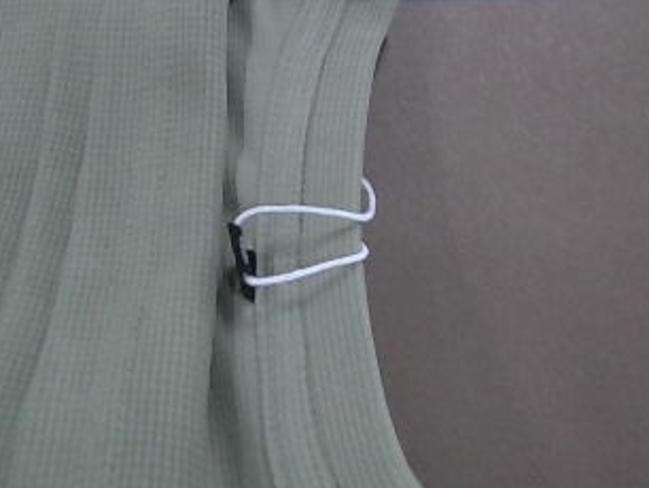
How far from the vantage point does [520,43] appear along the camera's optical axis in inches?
10.75

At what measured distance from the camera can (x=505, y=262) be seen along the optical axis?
25.3cm

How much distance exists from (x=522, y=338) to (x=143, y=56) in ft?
0.39

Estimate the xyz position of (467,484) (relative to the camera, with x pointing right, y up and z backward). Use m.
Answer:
(0.034, -0.057, -0.234)

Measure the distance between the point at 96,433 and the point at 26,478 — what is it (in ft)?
0.05

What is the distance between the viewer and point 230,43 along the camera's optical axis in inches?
10.12

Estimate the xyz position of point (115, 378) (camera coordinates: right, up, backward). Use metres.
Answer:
(-0.043, -0.028, -0.202)

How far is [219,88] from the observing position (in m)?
0.24

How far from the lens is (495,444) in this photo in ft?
0.78

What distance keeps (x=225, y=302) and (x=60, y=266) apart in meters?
0.04

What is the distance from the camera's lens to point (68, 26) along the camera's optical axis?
26.1 centimetres

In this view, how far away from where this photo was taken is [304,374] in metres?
0.22

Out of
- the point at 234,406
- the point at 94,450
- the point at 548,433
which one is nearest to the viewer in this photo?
the point at 94,450

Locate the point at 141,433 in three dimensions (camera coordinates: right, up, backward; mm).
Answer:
(-37, -38, -193)

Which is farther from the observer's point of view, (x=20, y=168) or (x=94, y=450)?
(x=20, y=168)

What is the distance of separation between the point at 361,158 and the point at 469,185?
32mm

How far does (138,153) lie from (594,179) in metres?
0.12

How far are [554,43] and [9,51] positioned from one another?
5.86 inches

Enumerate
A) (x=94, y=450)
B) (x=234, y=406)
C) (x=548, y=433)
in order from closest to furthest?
(x=94, y=450) → (x=234, y=406) → (x=548, y=433)

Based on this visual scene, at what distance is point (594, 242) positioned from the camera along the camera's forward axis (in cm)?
25.5

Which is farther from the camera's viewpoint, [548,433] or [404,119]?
[404,119]

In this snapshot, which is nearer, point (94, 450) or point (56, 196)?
point (94, 450)

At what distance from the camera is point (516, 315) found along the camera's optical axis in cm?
24.8
